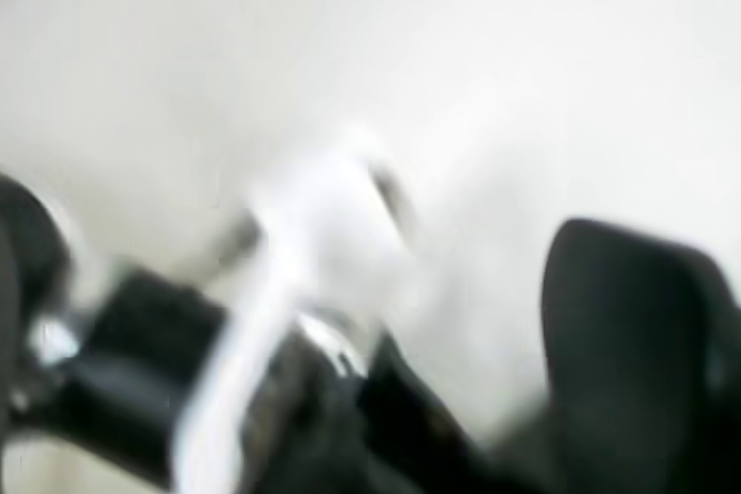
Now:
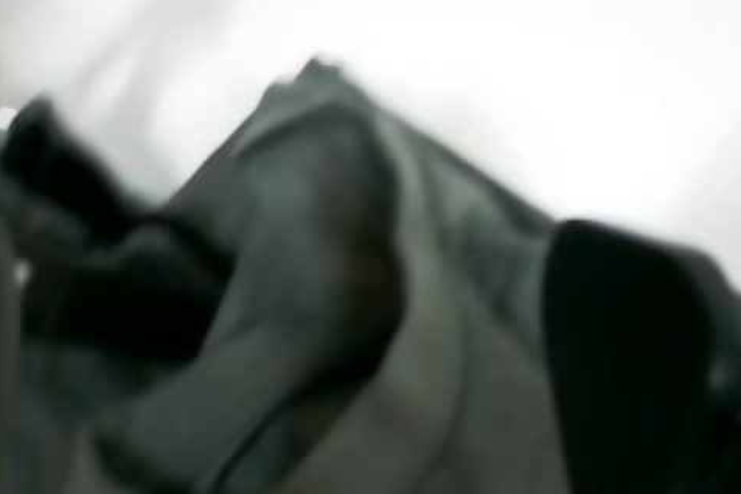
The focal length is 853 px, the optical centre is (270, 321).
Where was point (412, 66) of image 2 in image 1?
out of view
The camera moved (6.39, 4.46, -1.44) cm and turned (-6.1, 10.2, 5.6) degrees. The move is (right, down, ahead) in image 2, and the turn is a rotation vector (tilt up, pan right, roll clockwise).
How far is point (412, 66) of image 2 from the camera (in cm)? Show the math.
Match in image 1: out of view, so can't triangulate
Depth ≈ 31.5 cm
